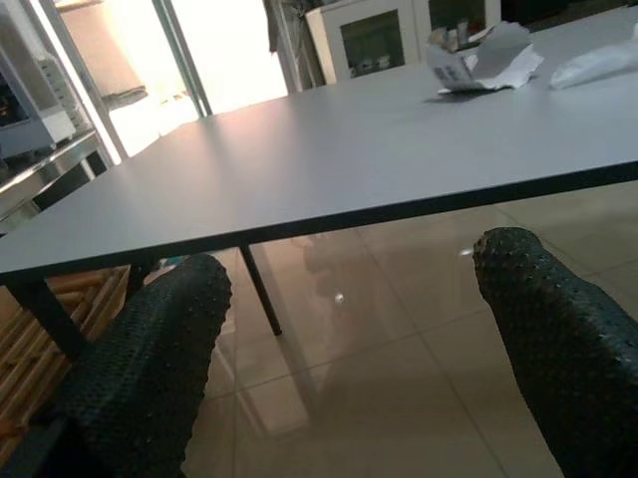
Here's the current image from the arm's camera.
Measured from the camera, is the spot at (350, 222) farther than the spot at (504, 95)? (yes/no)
No.
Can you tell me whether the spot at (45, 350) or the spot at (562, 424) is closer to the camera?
spot at (562, 424)
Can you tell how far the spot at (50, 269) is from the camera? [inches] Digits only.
15.0
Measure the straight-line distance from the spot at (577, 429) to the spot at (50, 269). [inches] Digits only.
17.1
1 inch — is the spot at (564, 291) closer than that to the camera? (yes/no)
No.
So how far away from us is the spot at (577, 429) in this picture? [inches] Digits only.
2.5
